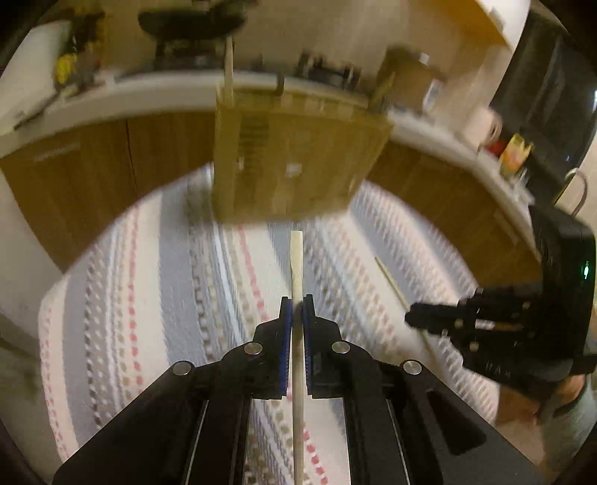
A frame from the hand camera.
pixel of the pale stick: (297, 254)
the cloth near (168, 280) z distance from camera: 8in
